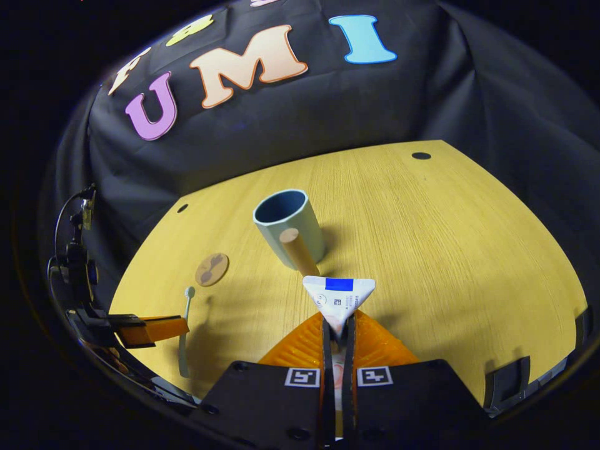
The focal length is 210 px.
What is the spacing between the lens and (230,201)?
0.560 meters

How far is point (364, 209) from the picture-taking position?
0.344 meters

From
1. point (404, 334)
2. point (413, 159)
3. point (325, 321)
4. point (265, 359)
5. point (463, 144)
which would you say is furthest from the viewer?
point (463, 144)

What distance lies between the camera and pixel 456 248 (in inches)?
8.36

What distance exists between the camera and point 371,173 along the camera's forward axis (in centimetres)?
43.7

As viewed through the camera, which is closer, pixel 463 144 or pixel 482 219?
pixel 482 219

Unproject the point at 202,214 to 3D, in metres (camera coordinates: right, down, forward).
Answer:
(-0.304, -0.039, 0.566)

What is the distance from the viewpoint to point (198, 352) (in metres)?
0.218

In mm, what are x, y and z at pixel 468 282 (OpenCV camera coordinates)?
(200, 80, 170)

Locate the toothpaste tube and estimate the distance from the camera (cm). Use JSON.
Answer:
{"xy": [338, 300], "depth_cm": 12.6}

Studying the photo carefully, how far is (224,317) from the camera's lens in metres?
0.260

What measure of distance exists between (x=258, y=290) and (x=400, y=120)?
699 millimetres

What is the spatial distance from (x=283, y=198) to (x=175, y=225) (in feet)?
1.645

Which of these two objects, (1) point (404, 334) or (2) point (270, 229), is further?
(2) point (270, 229)

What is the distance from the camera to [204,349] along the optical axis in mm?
222

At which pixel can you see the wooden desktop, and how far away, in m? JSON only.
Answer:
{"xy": [452, 250], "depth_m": 0.214}

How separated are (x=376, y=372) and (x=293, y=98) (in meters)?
0.709

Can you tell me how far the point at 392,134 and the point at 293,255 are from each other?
2.031 ft

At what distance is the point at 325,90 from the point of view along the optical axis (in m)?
0.501

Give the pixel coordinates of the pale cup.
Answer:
(288, 228)
